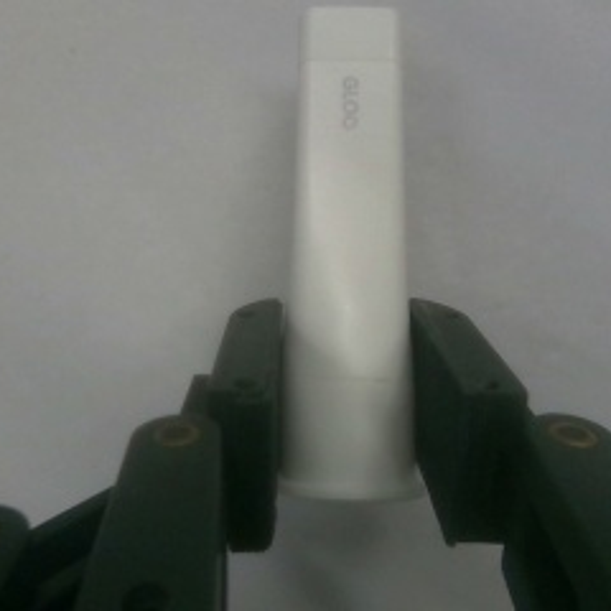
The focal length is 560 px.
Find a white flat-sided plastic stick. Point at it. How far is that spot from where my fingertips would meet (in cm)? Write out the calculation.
Where the fingertips would meet: at (338, 338), depth ≈ 11.2 cm
White flat-sided plastic stick: at (347, 192), depth ≈ 8.1 cm
Forward = object depth - fingertip depth = 8.1 - 11.2 = -3.1 cm
Right of the fingertips ≈ -0.1 cm
Down from the fingertips ≈ -2.3 cm
Distance = √(forward² + right² + down²) = √((-3.1)² + (-0.1)² + (-2.3)²) = 3.9 cm
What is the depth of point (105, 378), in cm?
12.1
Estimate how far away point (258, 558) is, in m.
0.114
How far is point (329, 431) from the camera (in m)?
0.074
